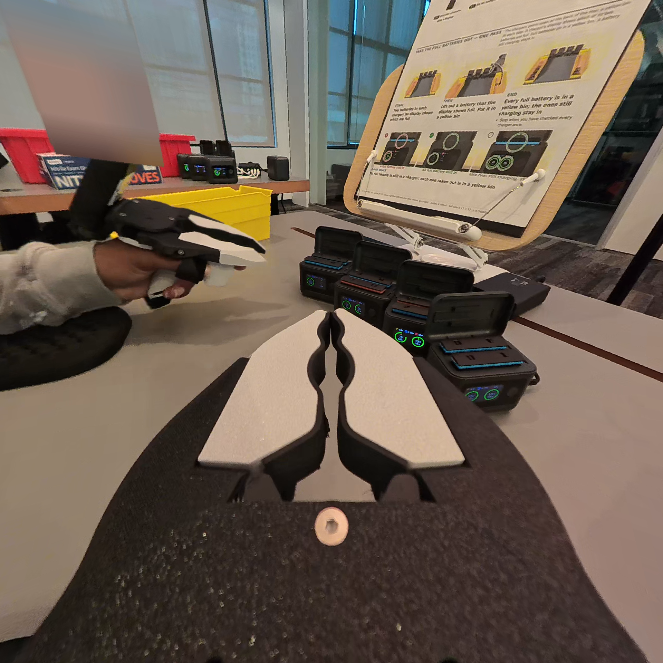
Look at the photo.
Point x=266, y=31 appears at a camera distance of 342.6cm.
Depth comparison of point x=332, y=312 and point x=431, y=154: the farther is point x=431, y=154.
Of point x=440, y=464 and point x=626, y=245, the lower depth value goes to point x=440, y=464.
